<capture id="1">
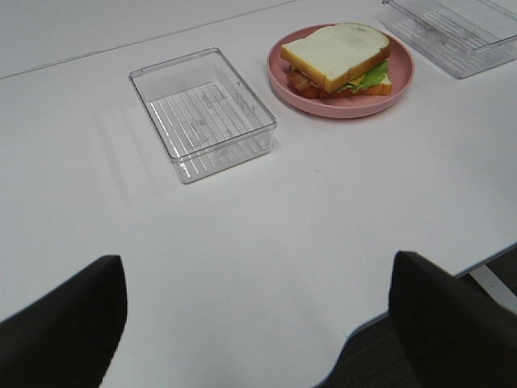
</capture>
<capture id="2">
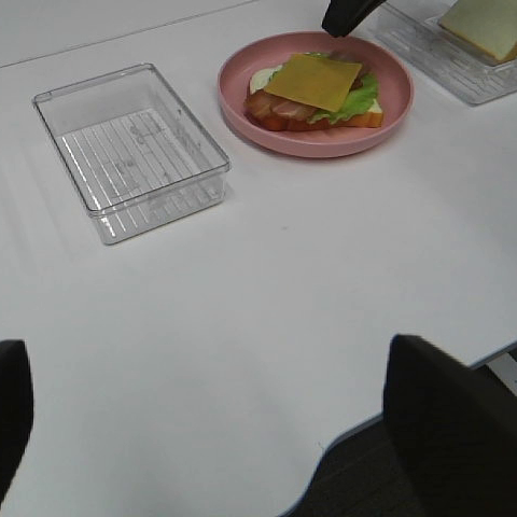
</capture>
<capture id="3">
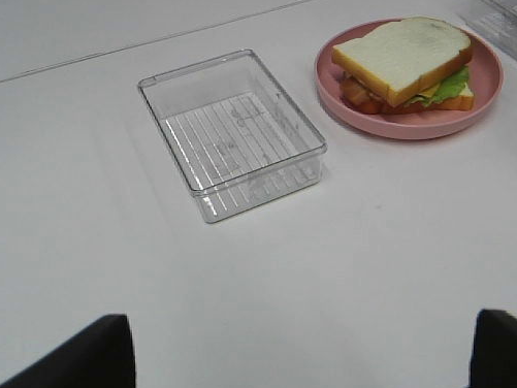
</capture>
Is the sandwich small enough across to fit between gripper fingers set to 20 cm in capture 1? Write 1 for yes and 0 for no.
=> 1
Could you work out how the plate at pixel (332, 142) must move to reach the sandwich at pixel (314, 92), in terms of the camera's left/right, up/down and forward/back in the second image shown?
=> 1.1 cm to the left; 5.7 cm up; 2.8 cm forward
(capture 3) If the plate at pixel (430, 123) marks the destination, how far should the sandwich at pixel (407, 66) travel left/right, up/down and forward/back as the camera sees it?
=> 2.8 cm to the right; 5.5 cm down; 2.0 cm forward
